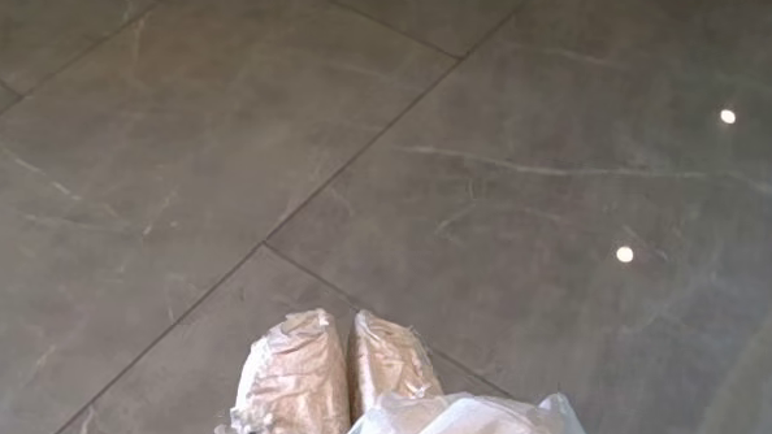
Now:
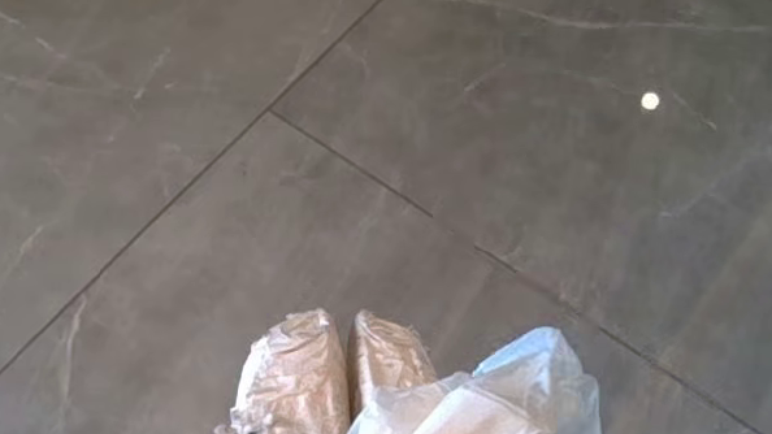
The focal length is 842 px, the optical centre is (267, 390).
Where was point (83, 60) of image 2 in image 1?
[97, 202]
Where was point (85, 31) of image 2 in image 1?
[98, 178]
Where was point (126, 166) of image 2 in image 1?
[133, 293]
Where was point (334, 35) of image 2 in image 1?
[321, 181]
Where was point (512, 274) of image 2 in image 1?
[487, 386]
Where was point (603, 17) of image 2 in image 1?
[559, 165]
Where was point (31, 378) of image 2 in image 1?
out of view
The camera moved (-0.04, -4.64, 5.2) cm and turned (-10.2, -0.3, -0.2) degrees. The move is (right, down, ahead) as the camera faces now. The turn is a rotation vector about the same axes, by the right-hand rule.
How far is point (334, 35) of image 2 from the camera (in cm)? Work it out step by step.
Match in image 1: (321, 181)
Lens distortion: small
With the camera's turn undone = (321, 181) rotated by (10.2, 0.3, 0.2) degrees = (330, 13)
Shift in y = 13 - 35 = -22 px
Pixels from centre = 13 - 390 = -377 px
Depth = (focal length * move down - pixels from centre * move ahead) / shift = (842 * (-4.64) - (-377) * 5.2) / (-22) = (-3906.88 - (-1960.4)) / (-22) = -1946.48 / (-22) = 88.5 cm
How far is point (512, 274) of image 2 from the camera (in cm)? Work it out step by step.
Match in image 1: (487, 386)
Lens distortion: small
With the camera's turn undone = (487, 386) rotated by (10.2, 0.3, 0.2) degrees = (496, 235)
Shift in y = 235 - 274 = -39 px
Pixels from centre = 235 - 390 = -155 px
Depth = (focal length * move down - pixels from centre * move ahead) / shift = (842 * (-4.64) - (-155) * 5.2) / (-39) = (-3906.88 - (-806)) / (-39) = -3100.88 / (-39) = 79.5 cm
